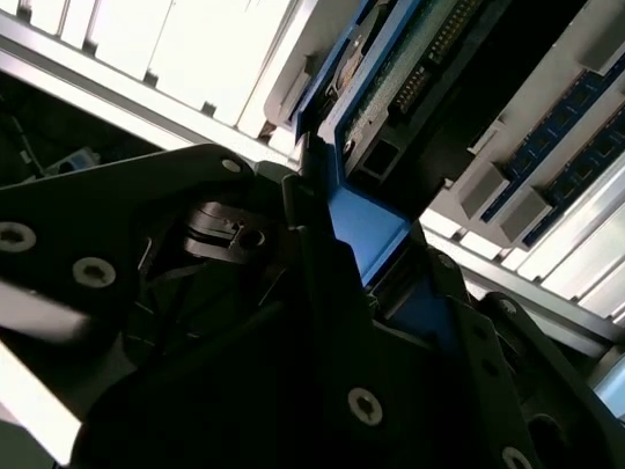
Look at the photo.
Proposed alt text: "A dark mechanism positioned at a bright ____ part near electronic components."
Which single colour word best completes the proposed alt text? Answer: Blue
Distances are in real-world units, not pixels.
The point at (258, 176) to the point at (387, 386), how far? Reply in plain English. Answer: Estimated: 66 mm.
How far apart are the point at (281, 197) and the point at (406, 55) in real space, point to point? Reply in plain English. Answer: The distance is about 54 mm.
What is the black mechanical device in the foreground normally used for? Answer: It is normally used for grasping and holding objects.
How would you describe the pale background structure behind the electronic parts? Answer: A bright, slatted structure
